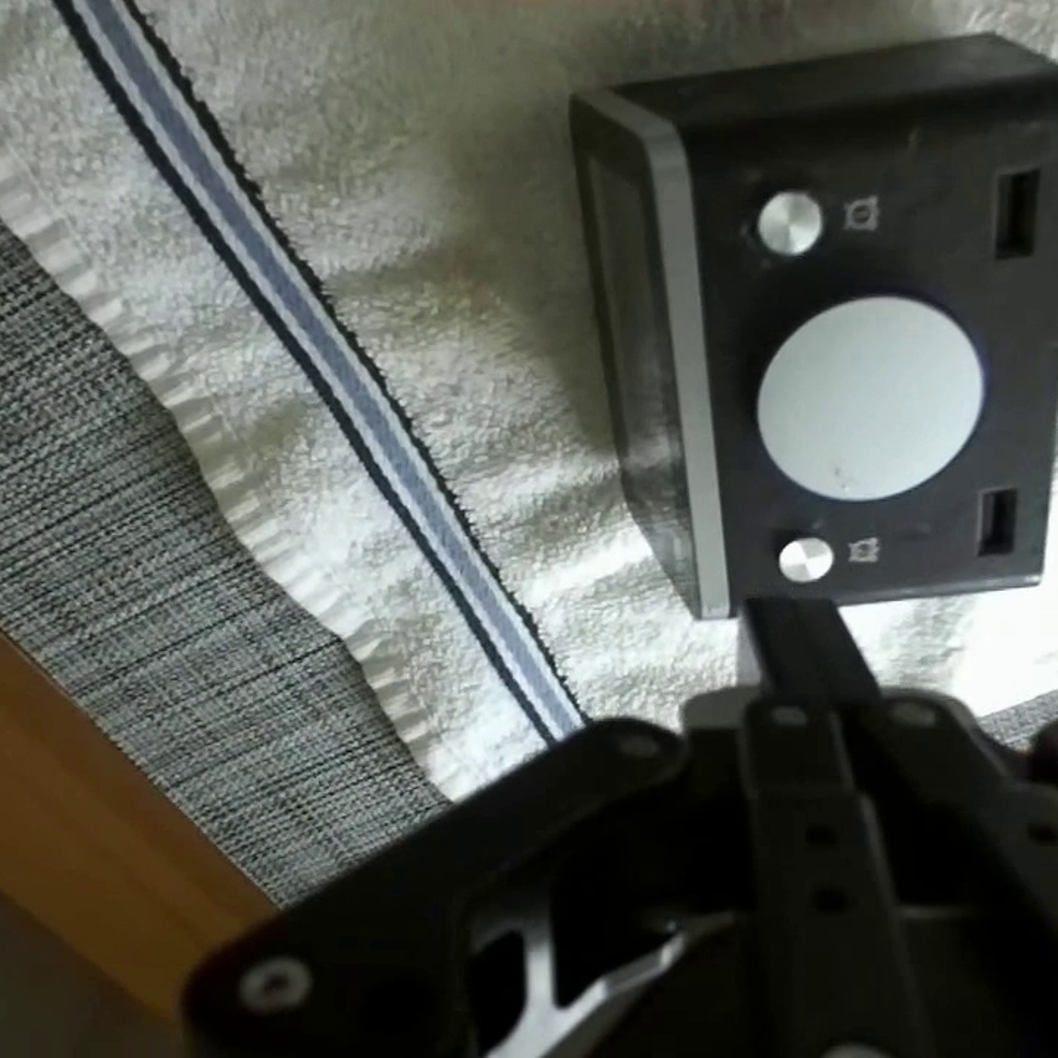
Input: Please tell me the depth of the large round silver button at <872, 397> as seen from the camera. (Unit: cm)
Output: 18.6 cm
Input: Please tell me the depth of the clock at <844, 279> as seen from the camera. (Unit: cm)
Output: 17.8 cm
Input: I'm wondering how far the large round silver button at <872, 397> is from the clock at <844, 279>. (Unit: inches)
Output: 0.8 in
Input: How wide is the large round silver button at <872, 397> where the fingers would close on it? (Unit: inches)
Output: 1.5 in
